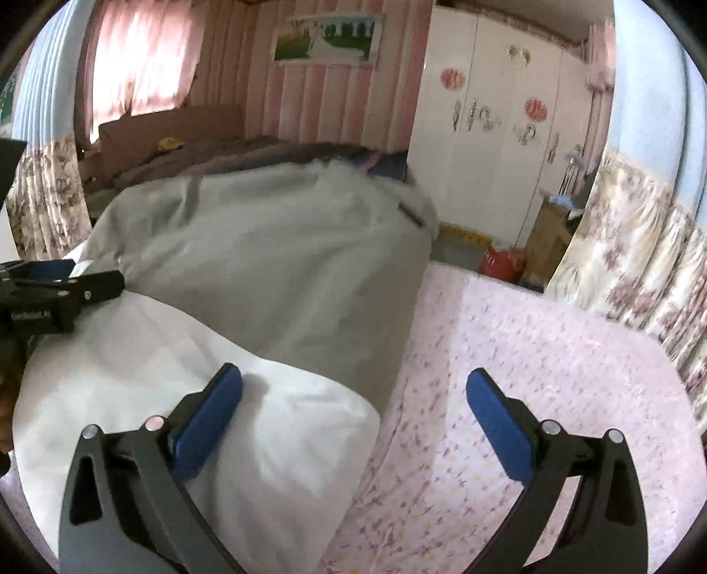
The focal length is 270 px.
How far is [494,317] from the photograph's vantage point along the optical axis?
10.58 inches

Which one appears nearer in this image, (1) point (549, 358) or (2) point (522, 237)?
(1) point (549, 358)

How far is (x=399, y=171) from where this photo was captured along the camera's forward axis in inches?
72.86

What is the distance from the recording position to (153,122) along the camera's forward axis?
1.63 m

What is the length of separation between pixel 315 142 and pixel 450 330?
3.08 meters

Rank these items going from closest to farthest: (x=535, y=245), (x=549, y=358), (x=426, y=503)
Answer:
(x=426, y=503), (x=549, y=358), (x=535, y=245)

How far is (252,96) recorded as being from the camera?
2621 mm

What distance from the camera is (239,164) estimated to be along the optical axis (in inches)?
59.39

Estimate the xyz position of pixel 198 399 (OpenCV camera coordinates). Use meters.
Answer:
(-0.054, 0.038, 0.077)

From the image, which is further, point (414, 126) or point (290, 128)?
point (290, 128)

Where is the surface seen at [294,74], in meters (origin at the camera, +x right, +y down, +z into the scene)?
(-0.707, -2.523, 2.380)

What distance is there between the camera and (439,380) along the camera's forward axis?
19.6 centimetres

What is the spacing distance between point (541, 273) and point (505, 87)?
1.61 metres

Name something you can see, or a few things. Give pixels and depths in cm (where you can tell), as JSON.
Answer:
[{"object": "garment", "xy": [274, 247]}, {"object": "sheet", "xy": [553, 353], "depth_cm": 23.0}, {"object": "red container", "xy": [504, 265], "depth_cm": 166.8}]

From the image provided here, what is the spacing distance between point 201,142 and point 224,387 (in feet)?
9.79

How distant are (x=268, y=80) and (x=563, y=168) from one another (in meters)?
3.36

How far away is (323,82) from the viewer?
239.8 cm

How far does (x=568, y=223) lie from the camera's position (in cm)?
115.1
